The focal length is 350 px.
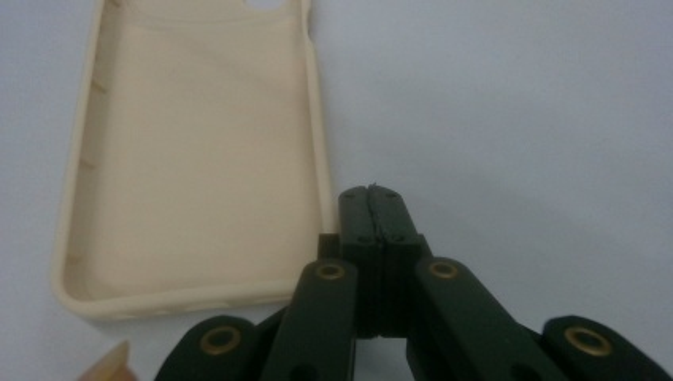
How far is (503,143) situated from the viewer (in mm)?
140

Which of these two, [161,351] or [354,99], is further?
[354,99]

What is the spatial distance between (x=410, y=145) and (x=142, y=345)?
4.35 inches

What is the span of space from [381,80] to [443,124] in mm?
32

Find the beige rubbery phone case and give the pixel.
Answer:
(191, 150)

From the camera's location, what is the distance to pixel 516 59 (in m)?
0.157

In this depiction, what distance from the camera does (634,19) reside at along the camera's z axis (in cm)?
17.2

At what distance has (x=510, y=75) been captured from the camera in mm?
154

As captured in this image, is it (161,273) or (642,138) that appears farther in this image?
(642,138)

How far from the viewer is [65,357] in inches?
3.75

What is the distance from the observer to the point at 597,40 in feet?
0.542

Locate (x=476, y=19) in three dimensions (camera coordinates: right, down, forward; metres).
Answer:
(0.068, -0.082, 0.165)

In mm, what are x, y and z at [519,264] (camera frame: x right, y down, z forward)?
(64, 26, 121)

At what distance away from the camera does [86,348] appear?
0.298 ft

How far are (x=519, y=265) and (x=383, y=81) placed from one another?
0.089 metres

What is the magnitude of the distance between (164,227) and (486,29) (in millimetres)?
162

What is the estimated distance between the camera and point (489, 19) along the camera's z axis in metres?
0.165

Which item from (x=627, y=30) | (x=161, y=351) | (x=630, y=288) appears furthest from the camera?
(x=627, y=30)
